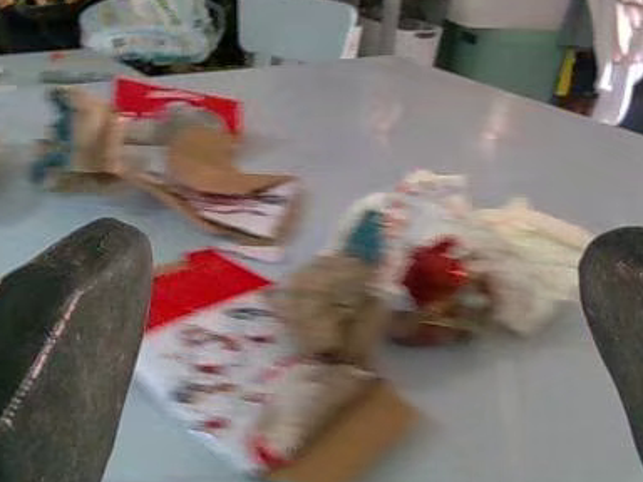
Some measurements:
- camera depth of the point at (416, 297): 13.2 inches
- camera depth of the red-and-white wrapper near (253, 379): 11.0 inches
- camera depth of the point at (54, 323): 2.7 inches
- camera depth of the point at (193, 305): 12.7 inches
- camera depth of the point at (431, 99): 31.9 inches
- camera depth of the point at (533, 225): 16.2 inches
